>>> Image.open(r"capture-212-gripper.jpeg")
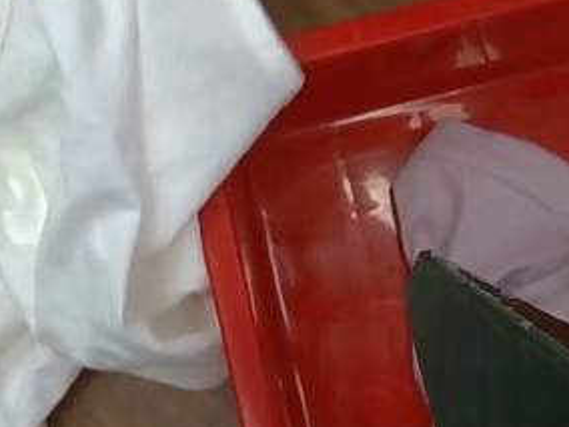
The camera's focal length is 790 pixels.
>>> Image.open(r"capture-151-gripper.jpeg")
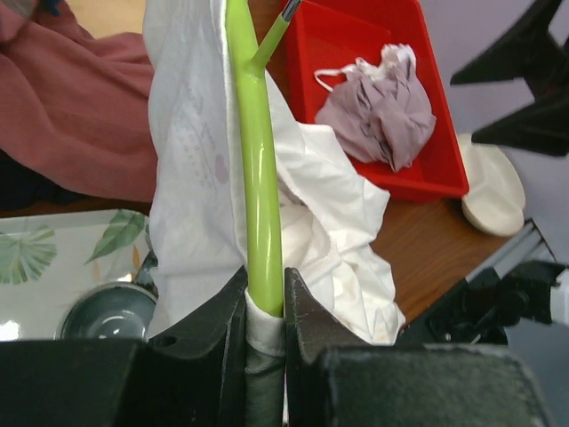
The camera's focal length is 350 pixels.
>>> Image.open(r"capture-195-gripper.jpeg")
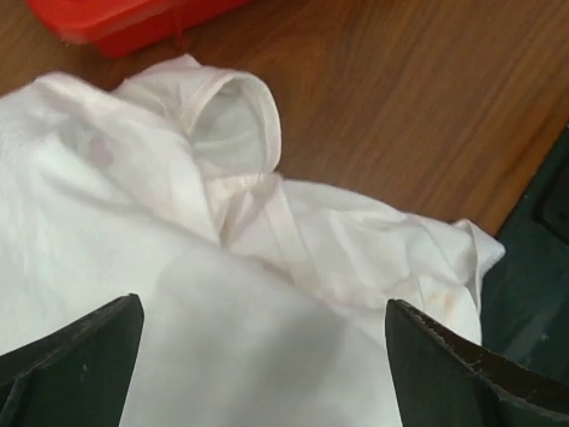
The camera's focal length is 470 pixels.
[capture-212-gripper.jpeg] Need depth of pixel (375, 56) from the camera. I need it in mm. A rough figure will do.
Its depth is about 318 millimetres.
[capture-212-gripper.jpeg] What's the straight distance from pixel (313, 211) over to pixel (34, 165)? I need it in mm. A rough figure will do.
132 millimetres
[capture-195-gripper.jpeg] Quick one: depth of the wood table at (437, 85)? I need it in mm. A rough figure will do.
Depth: 309 millimetres.
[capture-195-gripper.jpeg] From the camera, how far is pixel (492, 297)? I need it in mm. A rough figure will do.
About 299 millimetres.
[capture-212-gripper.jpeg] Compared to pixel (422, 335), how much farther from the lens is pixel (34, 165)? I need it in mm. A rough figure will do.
Looks like 168 millimetres.
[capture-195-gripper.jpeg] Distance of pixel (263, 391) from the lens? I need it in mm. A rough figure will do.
Roughly 175 millimetres.
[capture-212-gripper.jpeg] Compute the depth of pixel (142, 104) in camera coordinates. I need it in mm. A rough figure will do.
260 millimetres from the camera.
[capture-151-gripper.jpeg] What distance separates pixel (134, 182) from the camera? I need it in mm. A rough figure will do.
Looks like 352 millimetres.
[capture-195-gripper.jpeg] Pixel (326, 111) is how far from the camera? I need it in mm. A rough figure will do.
I'd say 296 millimetres.
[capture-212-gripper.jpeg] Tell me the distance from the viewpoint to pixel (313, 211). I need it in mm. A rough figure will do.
The camera is 376 millimetres from pixel (313, 211).
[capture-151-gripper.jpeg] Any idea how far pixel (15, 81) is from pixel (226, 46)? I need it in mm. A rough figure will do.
approx 243 millimetres
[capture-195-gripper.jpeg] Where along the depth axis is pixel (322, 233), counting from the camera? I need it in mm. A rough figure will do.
Somewhere near 249 millimetres.
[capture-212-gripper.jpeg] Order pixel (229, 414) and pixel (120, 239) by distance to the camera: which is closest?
Pixel (120, 239) is the nearer one.
